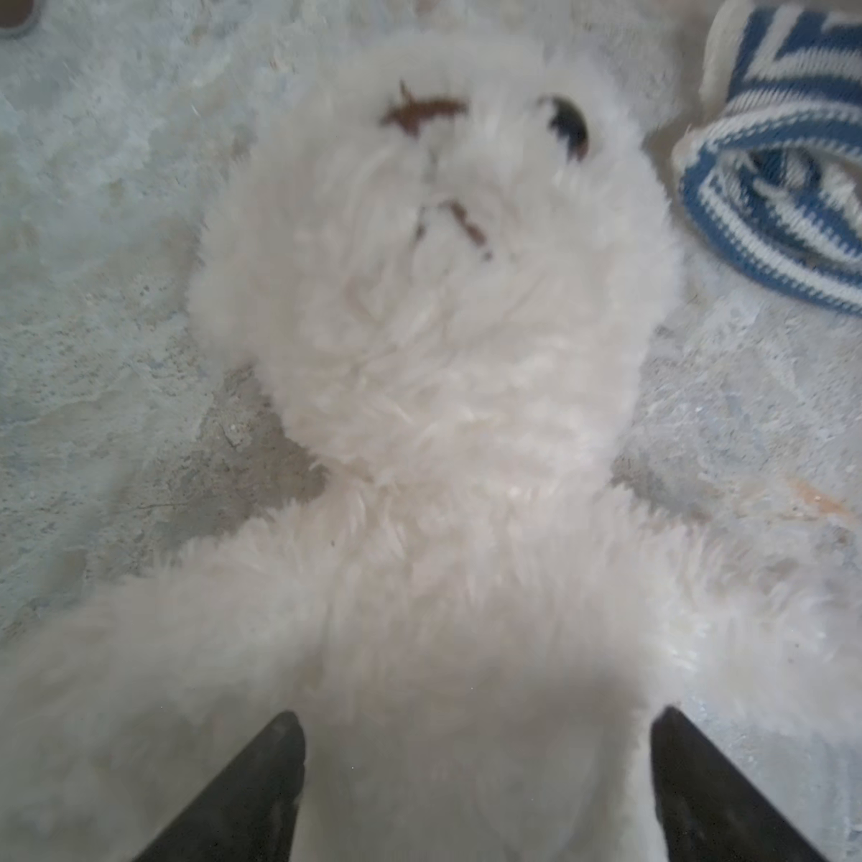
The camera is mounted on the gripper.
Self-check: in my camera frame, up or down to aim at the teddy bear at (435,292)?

Move up in the image.

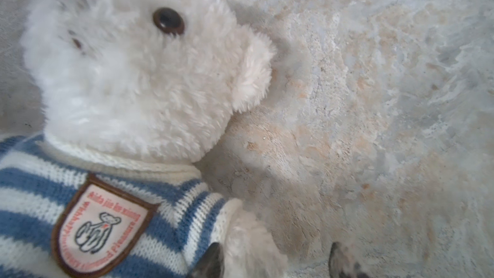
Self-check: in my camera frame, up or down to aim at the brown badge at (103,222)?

Move up in the image.

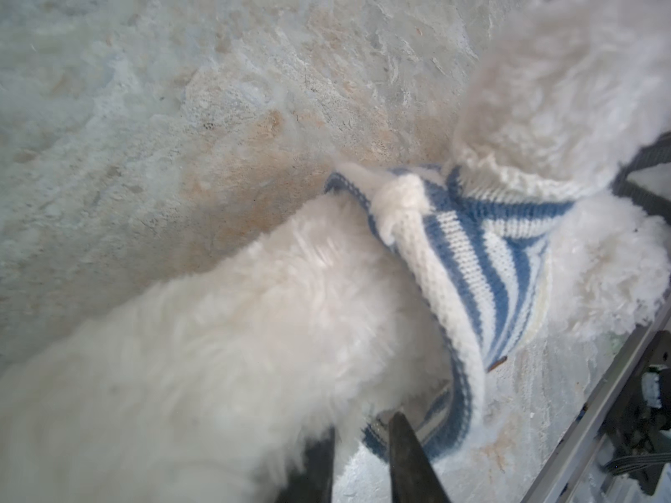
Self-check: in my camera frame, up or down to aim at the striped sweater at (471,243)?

Move up in the image.

